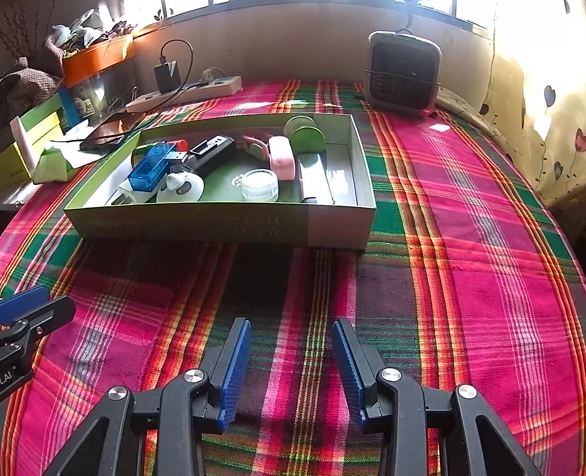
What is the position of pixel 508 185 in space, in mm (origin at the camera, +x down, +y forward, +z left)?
(-68, 227, -252)

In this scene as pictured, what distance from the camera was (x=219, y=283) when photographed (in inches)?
5.91

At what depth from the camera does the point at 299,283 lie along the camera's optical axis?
5.85 inches

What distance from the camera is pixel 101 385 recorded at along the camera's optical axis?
0.331 ft

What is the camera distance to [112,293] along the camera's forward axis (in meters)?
0.145

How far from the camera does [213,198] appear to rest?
204 millimetres

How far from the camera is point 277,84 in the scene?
0.474m

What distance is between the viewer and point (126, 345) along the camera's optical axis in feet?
0.393

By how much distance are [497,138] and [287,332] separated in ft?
1.643

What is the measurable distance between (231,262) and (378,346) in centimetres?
10.0

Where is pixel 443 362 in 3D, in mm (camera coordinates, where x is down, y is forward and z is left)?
(63, 110, -80)

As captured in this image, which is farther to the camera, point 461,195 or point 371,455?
point 461,195

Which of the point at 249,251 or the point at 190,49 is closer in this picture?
the point at 249,251

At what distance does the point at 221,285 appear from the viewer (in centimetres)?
14.9

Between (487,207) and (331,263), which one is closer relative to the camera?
(331,263)

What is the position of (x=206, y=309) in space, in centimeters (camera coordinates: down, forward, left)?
(4.0, 13.8, 4.9)

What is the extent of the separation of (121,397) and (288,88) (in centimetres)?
51.5

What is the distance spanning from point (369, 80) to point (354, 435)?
1.371 feet

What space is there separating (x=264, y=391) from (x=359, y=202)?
0.143m

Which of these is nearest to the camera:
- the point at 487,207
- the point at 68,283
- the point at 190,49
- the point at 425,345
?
the point at 425,345

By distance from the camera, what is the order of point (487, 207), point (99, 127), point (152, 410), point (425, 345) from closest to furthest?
point (152, 410) → point (425, 345) → point (487, 207) → point (99, 127)

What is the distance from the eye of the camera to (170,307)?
13.8 centimetres

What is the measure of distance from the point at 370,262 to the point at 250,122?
0.608 feet
